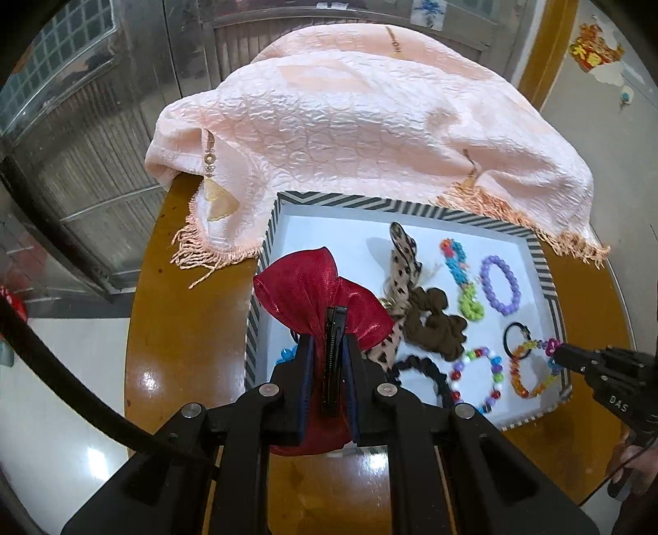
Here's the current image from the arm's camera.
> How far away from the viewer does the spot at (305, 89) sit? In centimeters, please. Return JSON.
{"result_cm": 21.1}
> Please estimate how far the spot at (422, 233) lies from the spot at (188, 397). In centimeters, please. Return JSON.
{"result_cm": 29.5}
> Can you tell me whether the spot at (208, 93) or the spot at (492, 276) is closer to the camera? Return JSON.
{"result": "spot at (208, 93)"}
